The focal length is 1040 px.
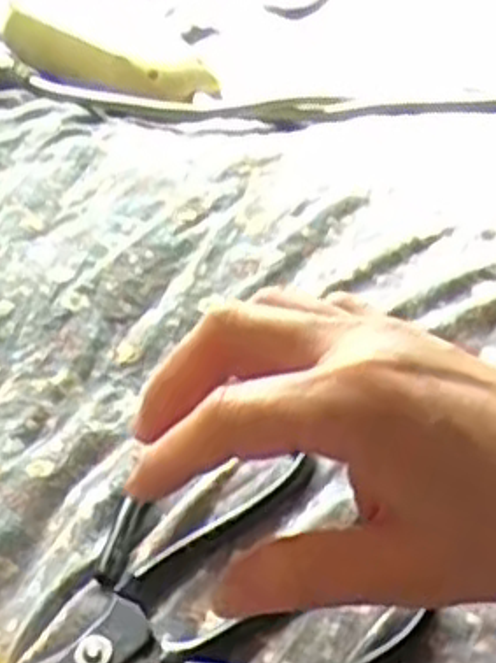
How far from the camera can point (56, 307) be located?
45.6cm

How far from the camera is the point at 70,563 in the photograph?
358 millimetres

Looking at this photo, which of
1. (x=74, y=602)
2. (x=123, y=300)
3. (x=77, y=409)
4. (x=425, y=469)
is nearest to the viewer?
(x=425, y=469)

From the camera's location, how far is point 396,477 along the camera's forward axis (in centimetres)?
26.7

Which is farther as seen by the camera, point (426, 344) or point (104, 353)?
point (104, 353)

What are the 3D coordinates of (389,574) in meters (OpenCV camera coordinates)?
(0.038, 0.066, 0.275)

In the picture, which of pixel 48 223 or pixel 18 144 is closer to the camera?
pixel 48 223

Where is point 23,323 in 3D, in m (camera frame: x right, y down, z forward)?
(-0.095, -0.003, 0.451)

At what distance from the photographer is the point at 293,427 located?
10.65 inches

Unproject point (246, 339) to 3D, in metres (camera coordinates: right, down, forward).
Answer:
(0.000, 0.002, 0.296)

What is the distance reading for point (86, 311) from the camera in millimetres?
457

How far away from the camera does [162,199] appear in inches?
20.12

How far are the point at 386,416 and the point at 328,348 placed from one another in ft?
0.106

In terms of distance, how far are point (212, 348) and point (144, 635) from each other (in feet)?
0.329

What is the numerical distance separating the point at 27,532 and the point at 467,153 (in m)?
0.269

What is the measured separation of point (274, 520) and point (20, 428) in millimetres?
114

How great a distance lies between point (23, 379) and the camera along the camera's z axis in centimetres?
43.0

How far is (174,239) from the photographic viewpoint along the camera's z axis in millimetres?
490

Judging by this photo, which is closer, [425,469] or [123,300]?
[425,469]

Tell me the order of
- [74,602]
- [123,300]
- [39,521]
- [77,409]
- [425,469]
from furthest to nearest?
[123,300] → [77,409] → [39,521] → [74,602] → [425,469]

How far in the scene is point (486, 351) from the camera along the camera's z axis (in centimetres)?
40.3

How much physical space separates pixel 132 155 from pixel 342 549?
0.322 meters

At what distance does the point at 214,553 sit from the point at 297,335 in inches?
3.99
